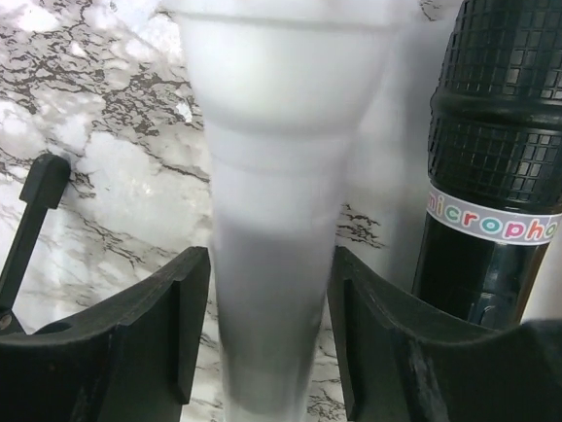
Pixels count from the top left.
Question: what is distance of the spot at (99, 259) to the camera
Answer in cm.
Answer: 17.5

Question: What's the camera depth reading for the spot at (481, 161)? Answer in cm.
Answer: 9.9

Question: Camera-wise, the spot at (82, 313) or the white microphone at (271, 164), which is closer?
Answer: spot at (82, 313)

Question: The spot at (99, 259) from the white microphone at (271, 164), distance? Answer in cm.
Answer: 10.1

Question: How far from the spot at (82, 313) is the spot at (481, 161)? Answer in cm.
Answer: 10.4

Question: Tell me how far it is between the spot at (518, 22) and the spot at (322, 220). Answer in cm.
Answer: 8.0

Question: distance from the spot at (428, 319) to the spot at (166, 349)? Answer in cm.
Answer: 6.4

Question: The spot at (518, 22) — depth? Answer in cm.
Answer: 8.8

